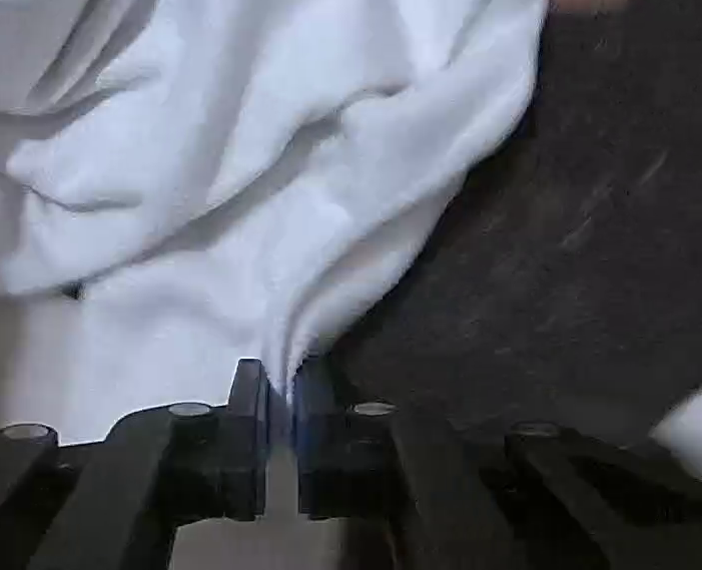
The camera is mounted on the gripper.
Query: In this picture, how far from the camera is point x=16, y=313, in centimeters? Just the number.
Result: 17.2
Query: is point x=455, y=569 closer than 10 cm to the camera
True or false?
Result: True
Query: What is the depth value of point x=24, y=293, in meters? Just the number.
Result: 0.170
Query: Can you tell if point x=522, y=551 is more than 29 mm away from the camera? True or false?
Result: True
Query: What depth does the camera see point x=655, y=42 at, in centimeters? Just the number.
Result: 16.1
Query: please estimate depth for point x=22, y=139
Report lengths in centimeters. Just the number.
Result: 16.7
